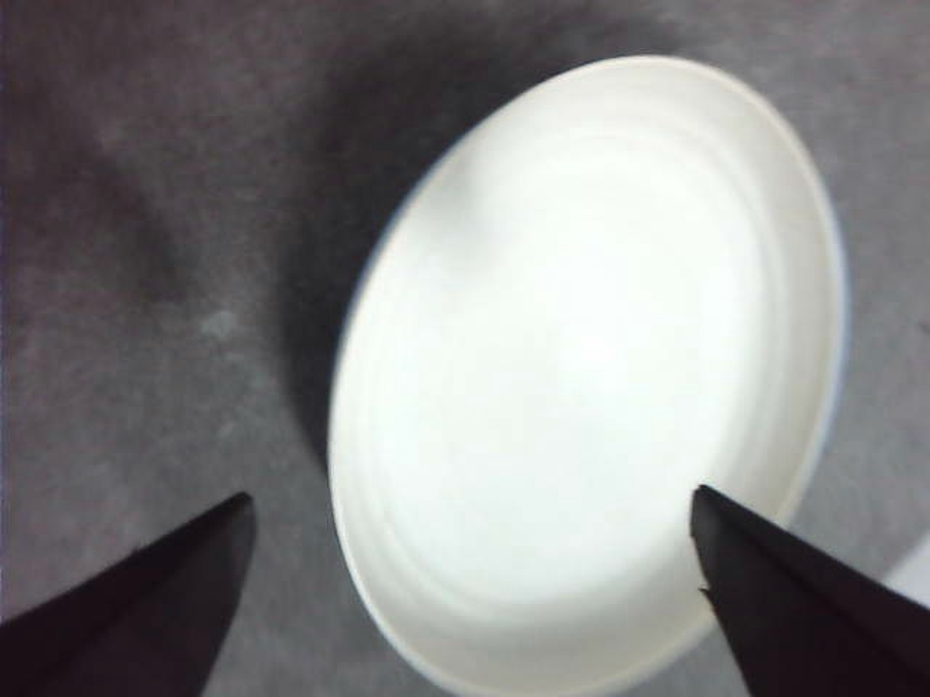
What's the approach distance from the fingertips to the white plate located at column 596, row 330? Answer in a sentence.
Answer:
Looking down the gripper's axis, the fingertips are behind the white plate located at column 596, row 330 by 11.0 cm.
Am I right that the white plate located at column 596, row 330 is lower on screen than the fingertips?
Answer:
Nope.
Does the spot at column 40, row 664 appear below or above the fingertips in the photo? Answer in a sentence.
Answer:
The spot at column 40, row 664 appears below the fingertips in the photo.
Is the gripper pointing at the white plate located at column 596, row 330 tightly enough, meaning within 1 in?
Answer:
Nope
